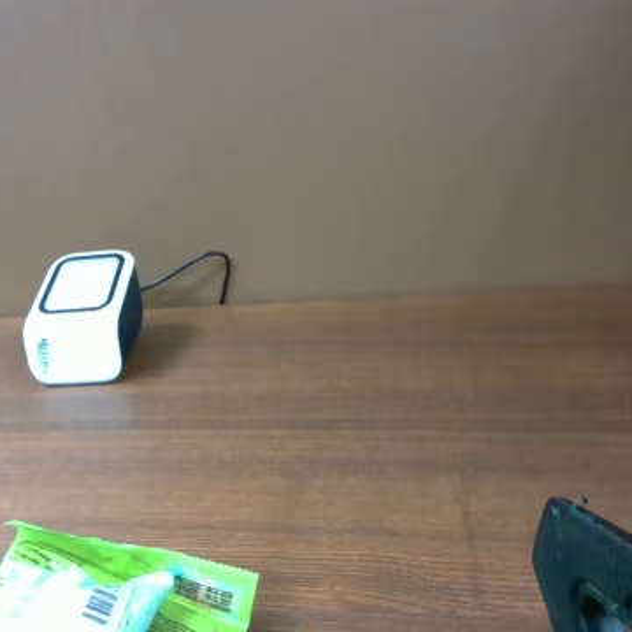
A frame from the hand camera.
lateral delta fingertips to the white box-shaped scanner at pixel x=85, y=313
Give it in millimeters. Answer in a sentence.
To line the gripper up with the white box-shaped scanner at pixel x=85, y=313, it needs to move 159 mm to the left.

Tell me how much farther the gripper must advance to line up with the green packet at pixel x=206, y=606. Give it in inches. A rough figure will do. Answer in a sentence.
The gripper's remaining advance to be level with the green packet at pixel x=206, y=606 is 4 in.

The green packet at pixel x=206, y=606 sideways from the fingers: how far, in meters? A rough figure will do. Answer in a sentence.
Measured left/right from the fingertips, the green packet at pixel x=206, y=606 sits 0.03 m to the left.

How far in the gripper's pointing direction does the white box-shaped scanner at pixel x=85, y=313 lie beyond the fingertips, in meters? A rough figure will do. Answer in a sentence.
The approach-axis offset between the TCP and the white box-shaped scanner at pixel x=85, y=313 is 0.39 m.

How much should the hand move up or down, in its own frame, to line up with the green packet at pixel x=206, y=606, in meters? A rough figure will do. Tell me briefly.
Shift 0.16 m down.

